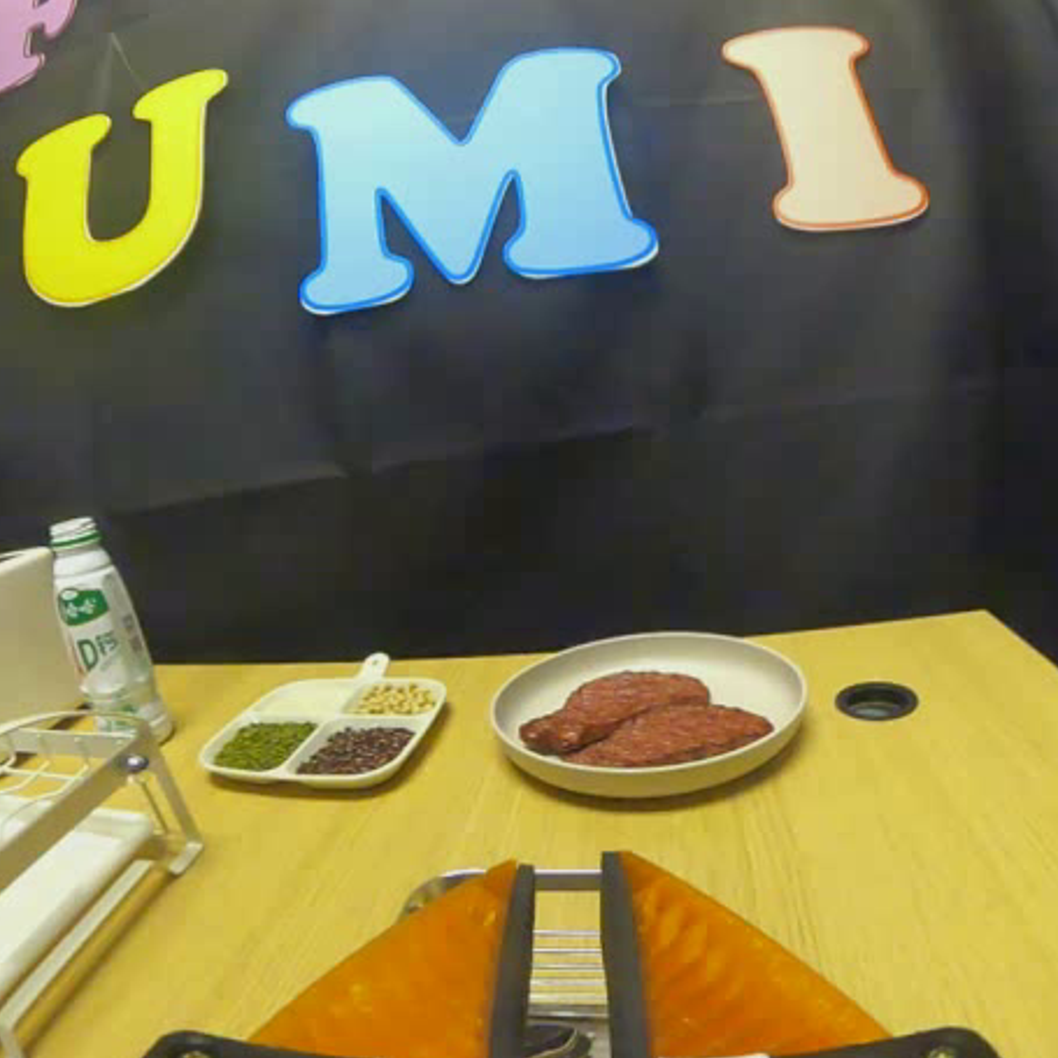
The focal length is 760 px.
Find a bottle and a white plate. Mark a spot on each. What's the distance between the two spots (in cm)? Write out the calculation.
Bottle: pixel (87, 584), depth ~ 46.5 cm
White plate: pixel (759, 682), depth ~ 49.3 cm
Gap across the image ~ 47.7 cm
Depth gap = 49.3 - 46.5 = 2.8 cm
Total distance = sqrt(gap across the image**2 + depth gap**2) = sqrt(47.7**2 + 2.8**2) = 47.8 cm
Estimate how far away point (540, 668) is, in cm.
53.8
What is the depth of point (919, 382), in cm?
66.9
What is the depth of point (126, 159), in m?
0.633
